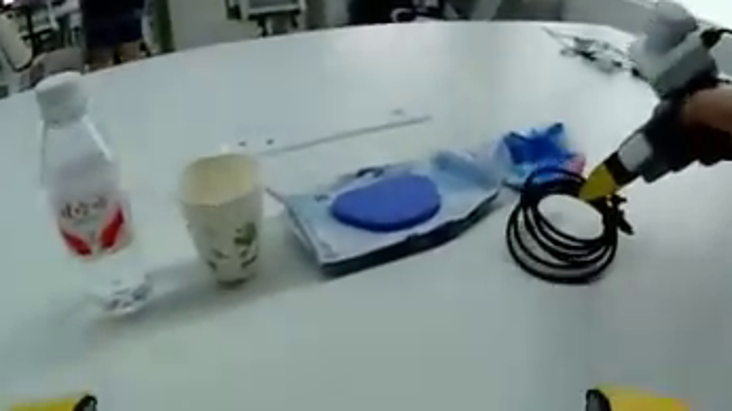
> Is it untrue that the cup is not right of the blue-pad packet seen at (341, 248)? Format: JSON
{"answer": "no"}
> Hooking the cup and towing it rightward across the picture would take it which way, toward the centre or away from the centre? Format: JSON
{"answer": "toward the centre"}
